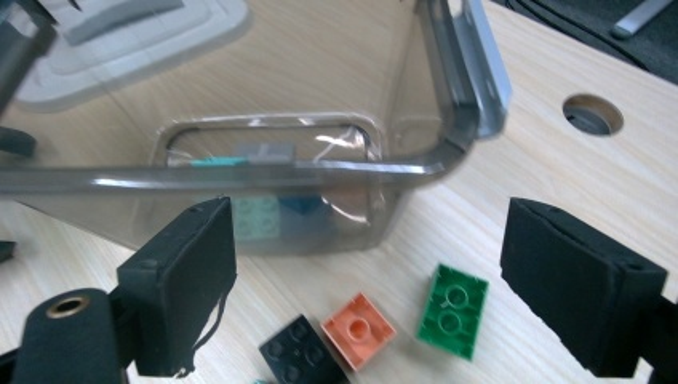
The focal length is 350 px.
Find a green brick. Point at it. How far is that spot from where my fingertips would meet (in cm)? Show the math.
Where the fingertips would meet: at (366, 212), depth ≈ 11.2 cm
Green brick: at (451, 309), depth ≈ 21.0 cm
Forward = object depth − fingertip depth = 21.0 − 11.2 = 9.8 cm
Right of the fingertips ≈ 6.0 cm
Down from the fingertips ≈ 6.5 cm
Distance = √(forward² + right² + down²) = √(9.8² + 6.0² + 6.5²) = 13.2 cm
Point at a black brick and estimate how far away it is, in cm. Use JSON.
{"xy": [299, 354], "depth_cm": 19.7}
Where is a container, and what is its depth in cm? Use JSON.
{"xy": [435, 160], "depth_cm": 12.8}
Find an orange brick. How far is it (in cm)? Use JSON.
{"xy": [360, 332], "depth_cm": 20.4}
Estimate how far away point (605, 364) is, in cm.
6.5
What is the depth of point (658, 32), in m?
1.350
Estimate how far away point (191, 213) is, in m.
0.084
